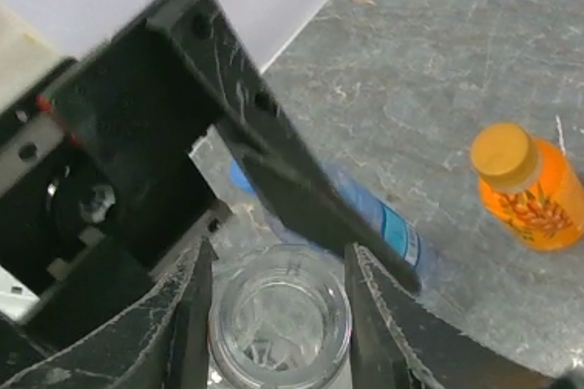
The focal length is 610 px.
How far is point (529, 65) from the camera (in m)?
0.536
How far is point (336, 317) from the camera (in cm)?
13.3
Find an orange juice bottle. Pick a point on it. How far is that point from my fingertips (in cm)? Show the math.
Where the fingertips would meet: at (282, 258), depth ≈ 14.9 cm
Orange juice bottle: at (532, 189), depth ≈ 39.2 cm
Forward = object depth - fingertip depth = 39.2 - 14.9 = 24.3 cm
Right of the fingertips ≈ 15.9 cm
Down from the fingertips ≈ -1.1 cm
Total distance = √(forward² + right² + down²) = √(24.3² + 15.9² + (-1.1)²) = 29.1 cm
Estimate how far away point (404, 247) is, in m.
0.450
